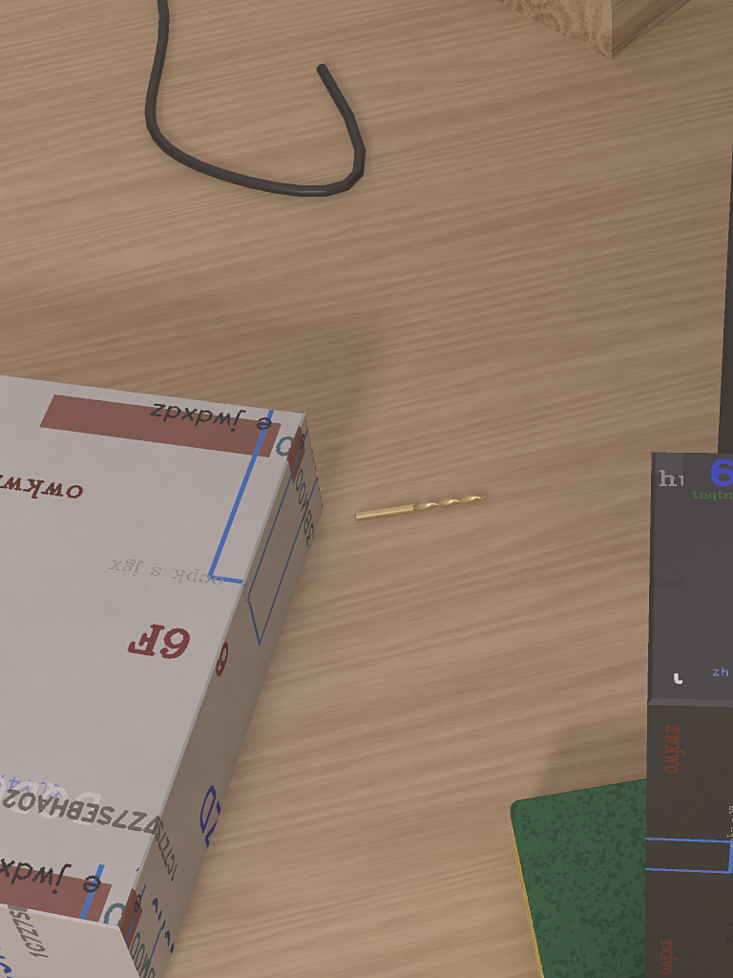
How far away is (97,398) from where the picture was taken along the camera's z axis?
729 mm

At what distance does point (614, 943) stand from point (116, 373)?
326mm

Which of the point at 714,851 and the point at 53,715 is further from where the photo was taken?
the point at 53,715

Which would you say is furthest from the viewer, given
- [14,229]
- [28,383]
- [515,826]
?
[14,229]

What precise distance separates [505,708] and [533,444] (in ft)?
0.388

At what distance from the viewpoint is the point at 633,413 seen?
0.772 meters

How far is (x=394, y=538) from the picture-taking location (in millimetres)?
745

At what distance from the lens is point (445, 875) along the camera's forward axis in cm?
65.5

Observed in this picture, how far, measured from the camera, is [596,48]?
0.907 meters

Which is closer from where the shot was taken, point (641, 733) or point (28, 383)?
point (641, 733)

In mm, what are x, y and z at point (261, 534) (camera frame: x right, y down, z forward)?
(-35, 15, 683)

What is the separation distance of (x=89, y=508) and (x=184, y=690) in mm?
86

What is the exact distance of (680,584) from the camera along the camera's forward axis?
0.355 metres

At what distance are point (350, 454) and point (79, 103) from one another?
253mm

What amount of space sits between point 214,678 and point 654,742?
1.043 feet

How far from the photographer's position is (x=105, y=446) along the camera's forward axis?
2.343 ft

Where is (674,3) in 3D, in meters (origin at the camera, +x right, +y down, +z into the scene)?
(0.139, -0.218, 0.917)

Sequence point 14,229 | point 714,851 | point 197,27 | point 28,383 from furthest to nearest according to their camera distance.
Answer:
point 197,27 → point 14,229 → point 28,383 → point 714,851

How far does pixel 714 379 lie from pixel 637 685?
0.144 m

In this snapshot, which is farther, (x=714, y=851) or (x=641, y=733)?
(x=641, y=733)

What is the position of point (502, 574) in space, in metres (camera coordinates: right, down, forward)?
(0.049, 0.031, 0.729)

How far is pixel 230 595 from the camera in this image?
0.667m

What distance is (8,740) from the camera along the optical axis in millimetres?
639
